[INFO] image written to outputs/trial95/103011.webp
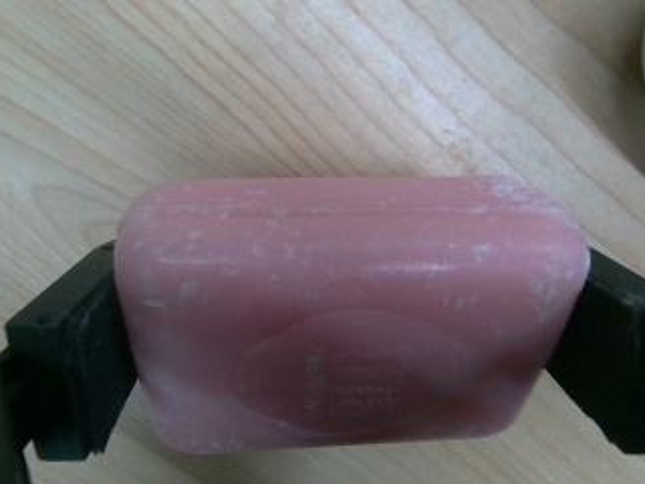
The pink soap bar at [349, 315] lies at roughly 2.5 inches from the camera.
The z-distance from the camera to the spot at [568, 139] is 4.4 inches.
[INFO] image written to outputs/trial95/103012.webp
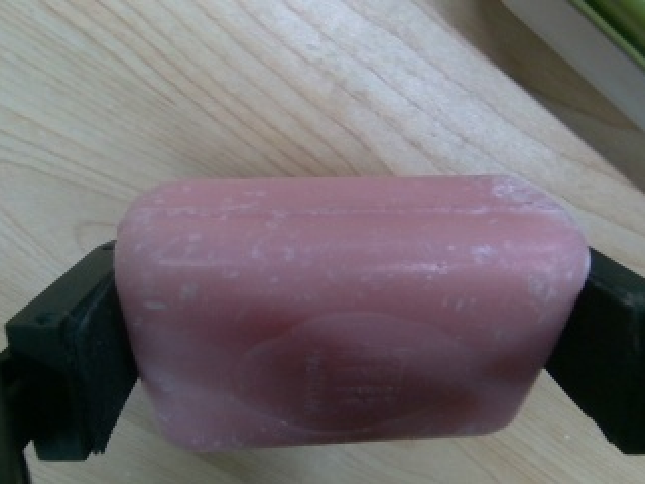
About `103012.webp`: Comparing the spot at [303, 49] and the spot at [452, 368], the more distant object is the spot at [303, 49].
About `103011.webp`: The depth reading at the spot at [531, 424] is 5.1 inches.
